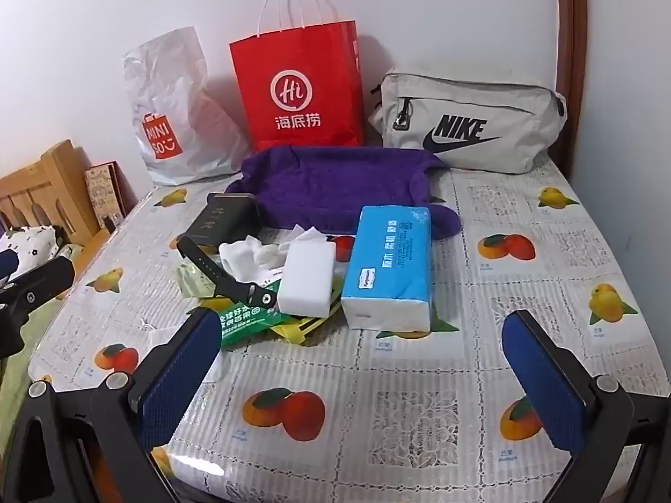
true width of the white sponge block = 0.051 meters.
the blue tissue pack span across = 0.086 meters.
the beige NIKE pouch depth from viewpoint = 0.551 meters.
the blue tissue pack z distance from camera = 0.322 meters.
depth of the white sponge block = 0.324 meters.
